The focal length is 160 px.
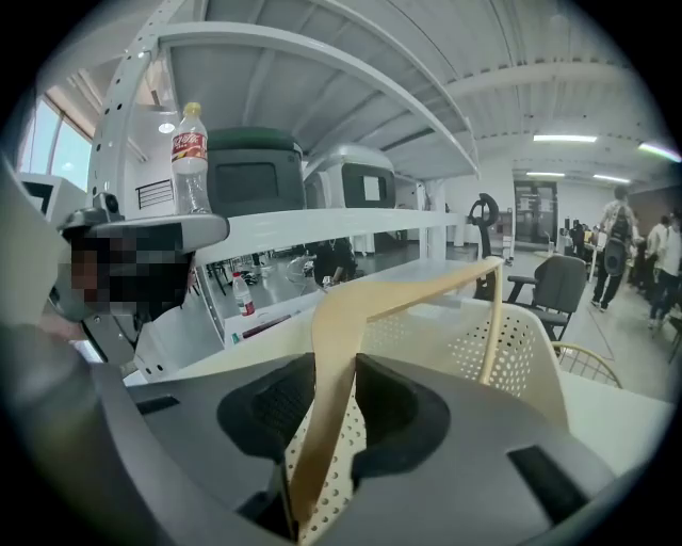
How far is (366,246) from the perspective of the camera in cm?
374.0

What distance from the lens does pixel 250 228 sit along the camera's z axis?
0.602 ft

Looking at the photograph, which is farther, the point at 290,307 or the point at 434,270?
the point at 434,270

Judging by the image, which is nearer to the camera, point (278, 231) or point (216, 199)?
point (278, 231)

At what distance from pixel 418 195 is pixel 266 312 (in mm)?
1781

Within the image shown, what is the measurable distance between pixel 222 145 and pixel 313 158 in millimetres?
338

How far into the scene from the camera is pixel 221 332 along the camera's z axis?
634 millimetres

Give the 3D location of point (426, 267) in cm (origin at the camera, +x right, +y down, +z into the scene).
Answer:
(77.3, -7.7, 129.6)

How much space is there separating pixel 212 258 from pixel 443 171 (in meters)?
1.559

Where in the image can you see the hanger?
(426, 293)

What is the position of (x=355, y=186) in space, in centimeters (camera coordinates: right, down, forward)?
(5.2, -27.1, 44.7)

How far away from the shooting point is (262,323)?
1.971ft

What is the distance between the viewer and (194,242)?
0.301ft

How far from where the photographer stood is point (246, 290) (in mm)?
633

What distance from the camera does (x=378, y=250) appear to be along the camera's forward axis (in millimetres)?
3966

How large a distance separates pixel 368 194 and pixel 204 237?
489 millimetres

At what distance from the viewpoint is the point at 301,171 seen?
1.055 ft
